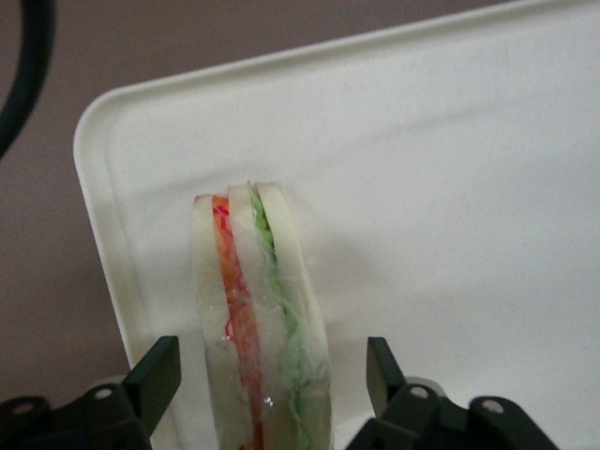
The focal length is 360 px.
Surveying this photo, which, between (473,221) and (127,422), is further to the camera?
(473,221)

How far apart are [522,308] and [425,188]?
8.8 centimetres

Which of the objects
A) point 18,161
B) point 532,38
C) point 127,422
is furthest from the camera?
point 18,161

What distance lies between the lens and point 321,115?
0.638 ft

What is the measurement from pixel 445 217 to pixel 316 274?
0.256 feet

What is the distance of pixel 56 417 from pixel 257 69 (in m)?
0.17

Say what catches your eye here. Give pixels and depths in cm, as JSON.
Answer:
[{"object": "sandwich", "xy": [259, 319], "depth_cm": 14.4}]

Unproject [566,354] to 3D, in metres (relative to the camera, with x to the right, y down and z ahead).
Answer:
(0.151, 0.071, 0.206)

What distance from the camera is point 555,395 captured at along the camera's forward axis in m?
0.21

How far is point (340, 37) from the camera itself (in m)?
0.19

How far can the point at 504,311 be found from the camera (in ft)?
0.67

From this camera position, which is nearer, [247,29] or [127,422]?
[127,422]

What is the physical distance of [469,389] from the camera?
8.35 inches

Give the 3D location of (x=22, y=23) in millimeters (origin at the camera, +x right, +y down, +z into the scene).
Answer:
(-151, -111, 197)

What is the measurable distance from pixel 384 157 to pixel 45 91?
0.629 feet

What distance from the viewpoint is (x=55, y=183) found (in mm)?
209

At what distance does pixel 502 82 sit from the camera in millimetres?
188

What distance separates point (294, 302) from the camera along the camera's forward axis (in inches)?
5.93
